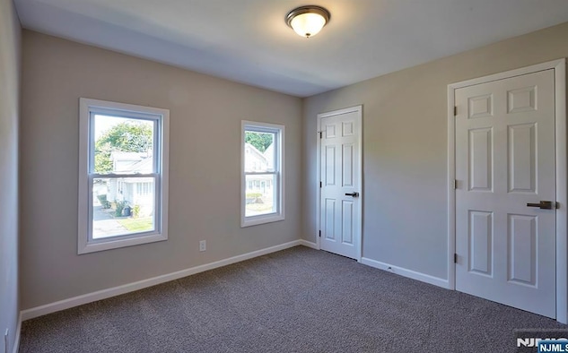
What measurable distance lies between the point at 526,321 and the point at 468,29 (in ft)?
8.48

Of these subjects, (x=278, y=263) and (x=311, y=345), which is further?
(x=278, y=263)

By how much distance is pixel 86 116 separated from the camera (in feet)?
8.84

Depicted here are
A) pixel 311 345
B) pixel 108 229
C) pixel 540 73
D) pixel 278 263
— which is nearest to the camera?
pixel 311 345

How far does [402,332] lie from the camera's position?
7.27 ft

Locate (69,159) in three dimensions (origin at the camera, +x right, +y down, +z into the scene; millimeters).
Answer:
(-2038, -167, 2620)

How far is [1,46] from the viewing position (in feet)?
5.14

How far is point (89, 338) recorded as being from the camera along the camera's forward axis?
216cm

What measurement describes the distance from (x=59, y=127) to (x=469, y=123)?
404 cm

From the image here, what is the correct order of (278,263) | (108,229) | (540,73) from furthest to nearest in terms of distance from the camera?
(278,263) > (108,229) > (540,73)

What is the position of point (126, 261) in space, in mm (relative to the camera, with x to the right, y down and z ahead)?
(-1698, 912, 2959)

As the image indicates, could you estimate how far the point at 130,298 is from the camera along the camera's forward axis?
281 centimetres

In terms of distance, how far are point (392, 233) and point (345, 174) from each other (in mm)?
1072

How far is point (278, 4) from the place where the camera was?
207 centimetres

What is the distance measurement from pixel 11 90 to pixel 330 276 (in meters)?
3.41

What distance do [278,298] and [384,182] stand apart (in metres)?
1.99

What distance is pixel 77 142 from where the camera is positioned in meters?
2.66

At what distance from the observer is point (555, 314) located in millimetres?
2377

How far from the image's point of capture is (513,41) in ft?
8.50

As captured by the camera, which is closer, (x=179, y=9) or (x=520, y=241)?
(x=179, y=9)

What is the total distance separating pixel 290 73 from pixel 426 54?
1.57 meters

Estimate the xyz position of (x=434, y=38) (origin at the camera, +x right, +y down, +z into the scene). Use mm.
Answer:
(1423, -1300, 2597)

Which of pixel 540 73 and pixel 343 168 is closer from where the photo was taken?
pixel 540 73
